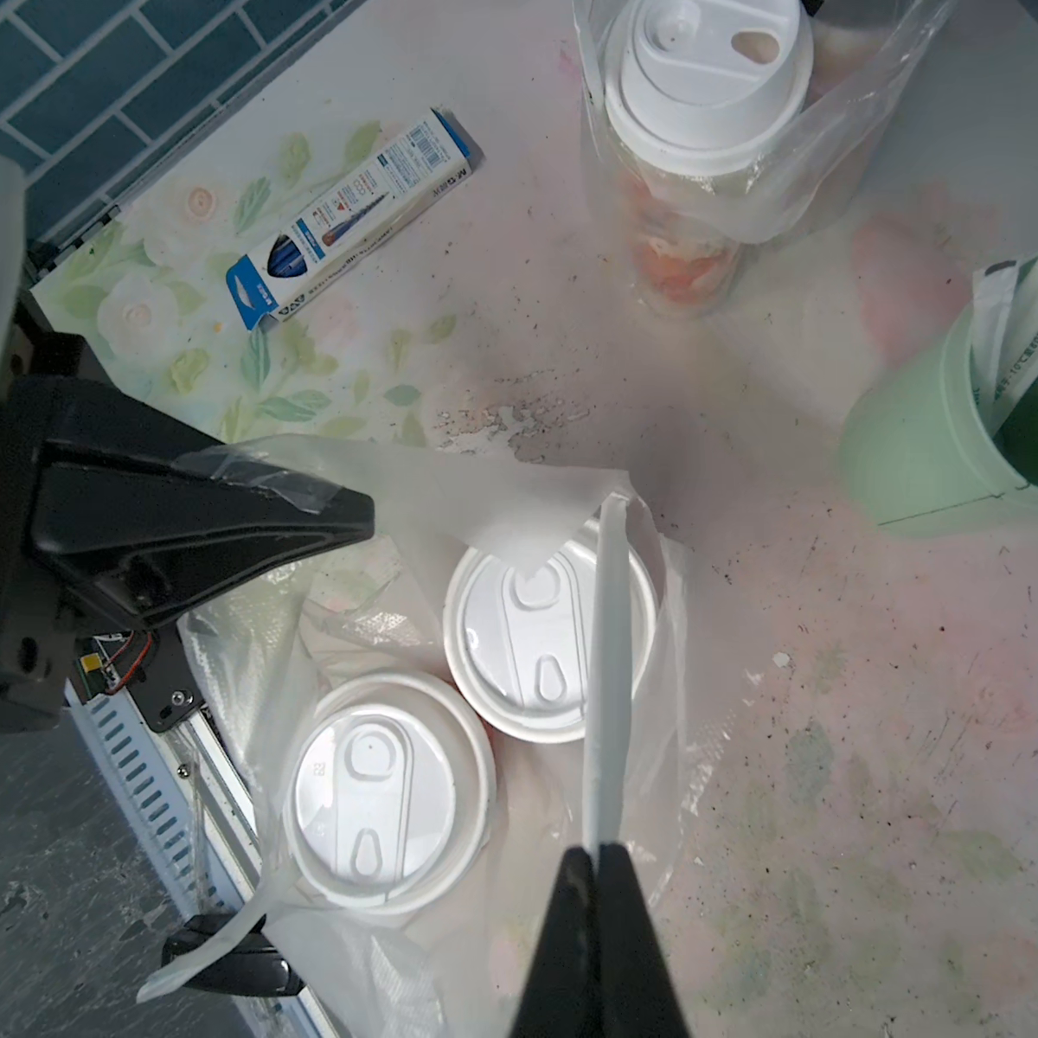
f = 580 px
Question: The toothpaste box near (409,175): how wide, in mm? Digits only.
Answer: 54

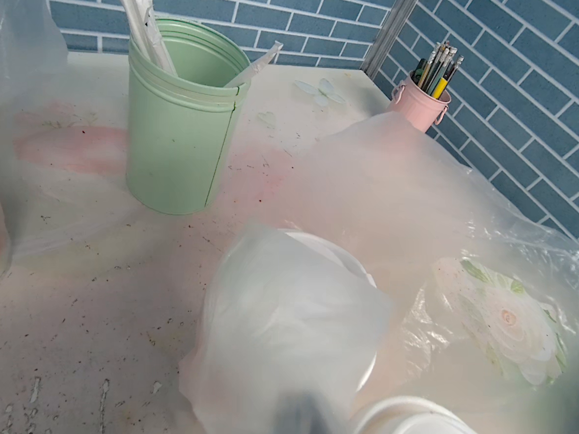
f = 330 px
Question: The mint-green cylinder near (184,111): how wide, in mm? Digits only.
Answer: 98

